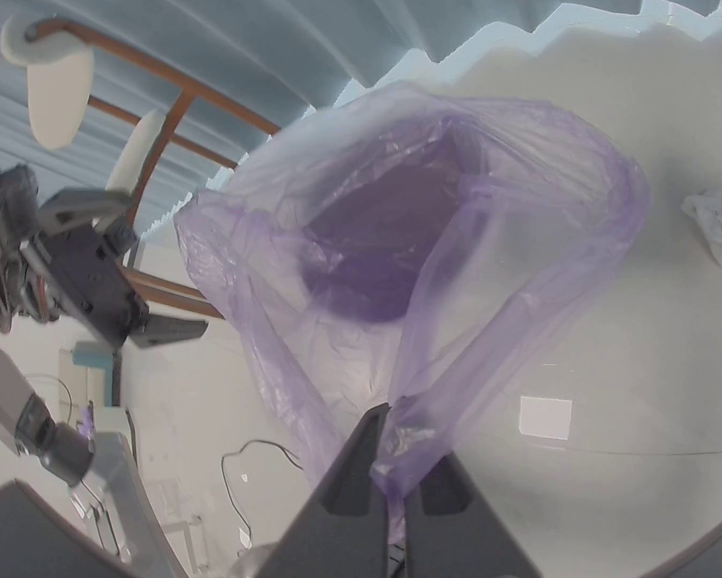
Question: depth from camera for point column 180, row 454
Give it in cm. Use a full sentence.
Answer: In camera coordinates, point column 180, row 454 has a depth of 112.4 centimetres.

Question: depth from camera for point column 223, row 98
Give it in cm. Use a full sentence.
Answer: In camera coordinates, point column 223, row 98 has a depth of 44.1 centimetres.

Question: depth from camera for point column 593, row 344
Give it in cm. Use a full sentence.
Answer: In camera coordinates, point column 593, row 344 has a depth of 28.0 centimetres.

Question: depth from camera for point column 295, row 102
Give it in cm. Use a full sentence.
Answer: In camera coordinates, point column 295, row 102 has a depth of 73.5 centimetres.

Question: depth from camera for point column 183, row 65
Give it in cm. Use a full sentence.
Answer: In camera coordinates, point column 183, row 65 has a depth of 52.4 centimetres.

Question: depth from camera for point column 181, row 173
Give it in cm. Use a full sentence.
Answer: In camera coordinates, point column 181, row 173 has a depth of 123.8 centimetres.

